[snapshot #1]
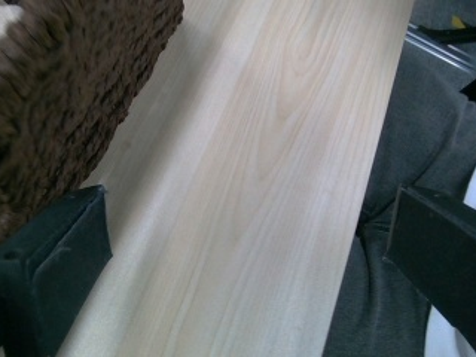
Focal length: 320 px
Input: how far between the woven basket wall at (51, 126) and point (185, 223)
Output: About 0.099 m
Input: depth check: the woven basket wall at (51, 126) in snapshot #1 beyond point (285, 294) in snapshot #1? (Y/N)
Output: N
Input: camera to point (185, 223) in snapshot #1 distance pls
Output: About 0.179 m
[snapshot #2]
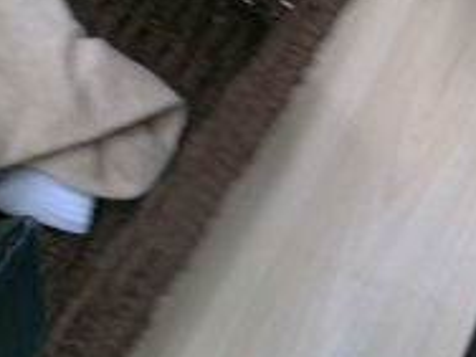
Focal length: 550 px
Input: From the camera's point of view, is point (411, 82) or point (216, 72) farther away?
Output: Point (411, 82)
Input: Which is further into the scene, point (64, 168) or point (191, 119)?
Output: Point (191, 119)
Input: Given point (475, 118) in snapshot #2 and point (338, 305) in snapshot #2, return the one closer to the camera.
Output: Point (338, 305) in snapshot #2
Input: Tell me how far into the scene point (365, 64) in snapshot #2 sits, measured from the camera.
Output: About 0.291 m
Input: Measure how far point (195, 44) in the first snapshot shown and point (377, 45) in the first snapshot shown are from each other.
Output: About 0.142 m
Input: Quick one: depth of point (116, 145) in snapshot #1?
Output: About 0.178 m
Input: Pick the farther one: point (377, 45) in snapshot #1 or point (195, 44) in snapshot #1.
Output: Point (377, 45) in snapshot #1
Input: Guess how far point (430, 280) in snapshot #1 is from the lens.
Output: About 0.083 m
